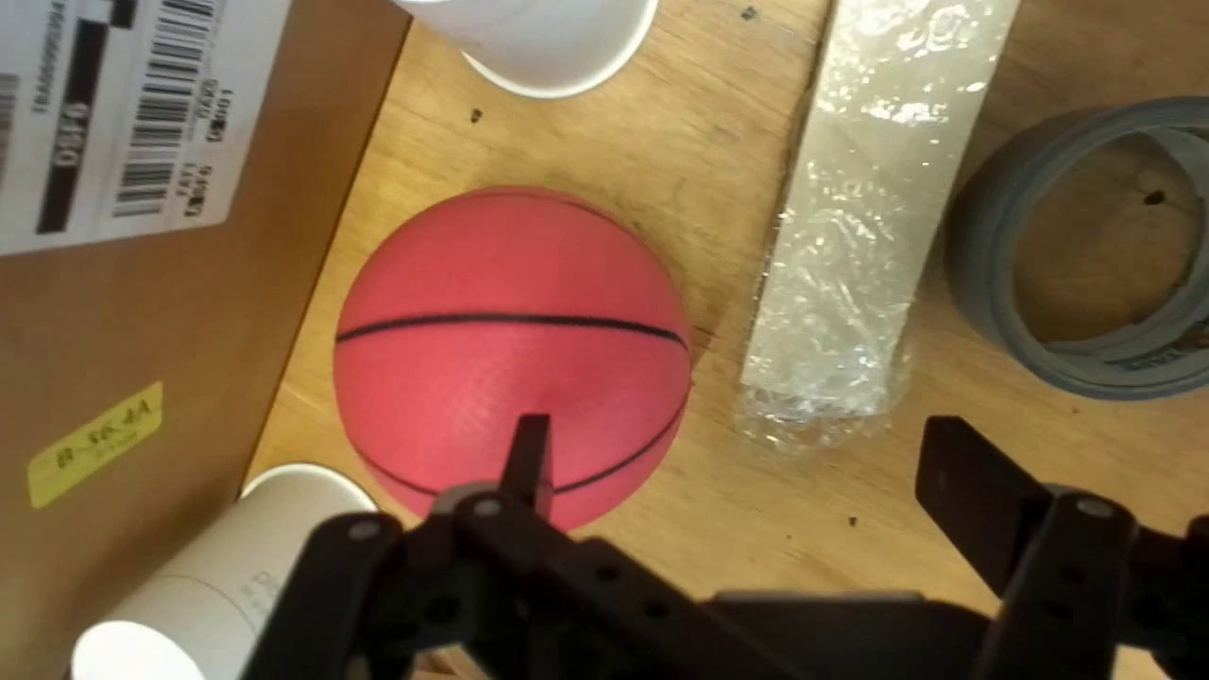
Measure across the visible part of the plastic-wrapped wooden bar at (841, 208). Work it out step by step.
True size ≈ 5.7 cm
Opposite edges: (783, 191), (935, 237)
Size in pixels = √((935 − 783)² + (237 − 191)²) = 159 px
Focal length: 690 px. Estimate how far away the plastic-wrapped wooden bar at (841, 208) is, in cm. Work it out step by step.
Depth = focal length × true size ÷ size in pixels = 690 × 5.7 ÷ 159 = 24.7 cm
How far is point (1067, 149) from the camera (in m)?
0.204
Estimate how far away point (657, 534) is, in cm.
31.9
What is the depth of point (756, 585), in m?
0.316
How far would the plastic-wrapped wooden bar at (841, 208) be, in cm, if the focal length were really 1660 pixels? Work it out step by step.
Depth = focal length × true size ÷ size in pixels = 1660 × 5.7 ÷ 159 = 59.5 cm
